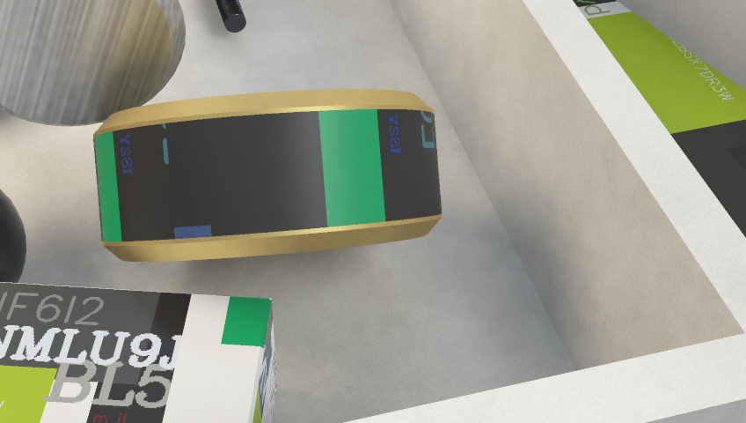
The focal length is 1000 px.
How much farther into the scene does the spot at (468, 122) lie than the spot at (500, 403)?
5.7 inches
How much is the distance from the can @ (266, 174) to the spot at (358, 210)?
0.9 inches
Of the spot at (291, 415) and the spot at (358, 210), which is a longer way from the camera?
the spot at (291, 415)
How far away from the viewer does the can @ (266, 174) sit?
8.3 inches
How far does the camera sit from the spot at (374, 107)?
8.7 inches
